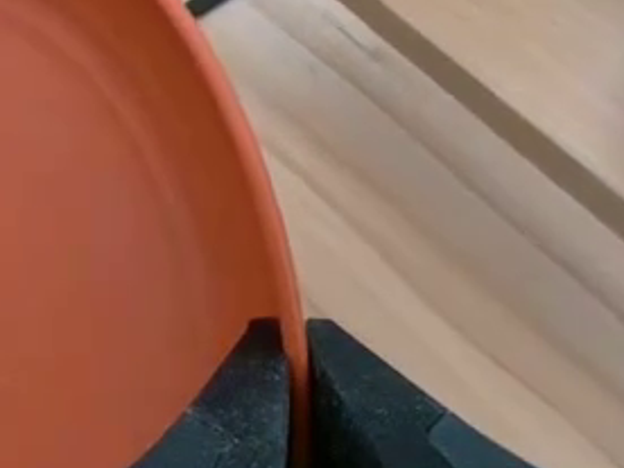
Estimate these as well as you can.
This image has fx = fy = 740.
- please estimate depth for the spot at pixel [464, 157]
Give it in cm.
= 35.5
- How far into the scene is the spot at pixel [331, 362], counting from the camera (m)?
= 0.091
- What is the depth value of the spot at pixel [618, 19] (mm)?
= 202
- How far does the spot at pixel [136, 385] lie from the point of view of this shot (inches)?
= 5.0
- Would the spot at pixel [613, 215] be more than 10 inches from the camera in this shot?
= no
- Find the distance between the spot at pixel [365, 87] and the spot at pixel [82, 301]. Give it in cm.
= 26.1
